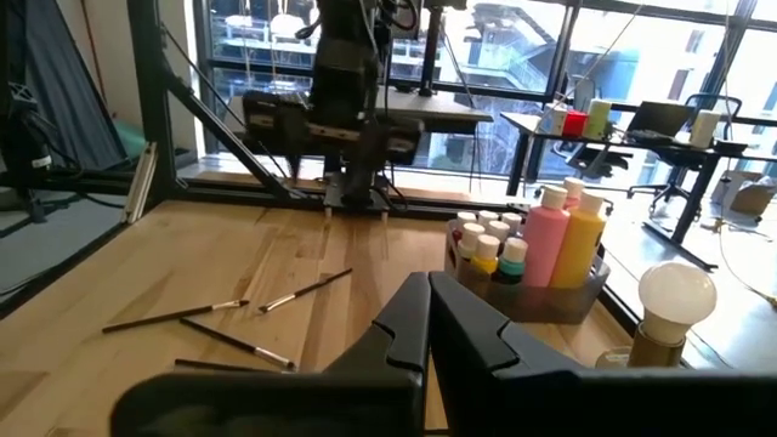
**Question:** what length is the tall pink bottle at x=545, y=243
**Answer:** 5.0 inches

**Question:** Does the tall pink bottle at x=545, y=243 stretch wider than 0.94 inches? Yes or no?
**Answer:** yes

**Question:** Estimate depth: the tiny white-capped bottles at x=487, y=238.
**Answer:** 19.2 inches

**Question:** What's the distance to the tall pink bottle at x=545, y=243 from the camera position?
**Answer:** 19.2 inches

